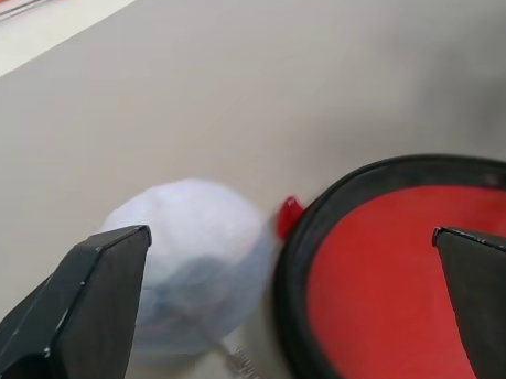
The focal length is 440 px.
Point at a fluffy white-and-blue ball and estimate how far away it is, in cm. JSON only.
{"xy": [210, 253], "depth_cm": 15.0}
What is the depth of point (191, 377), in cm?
17.7
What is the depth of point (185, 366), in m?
0.18
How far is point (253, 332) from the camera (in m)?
0.19
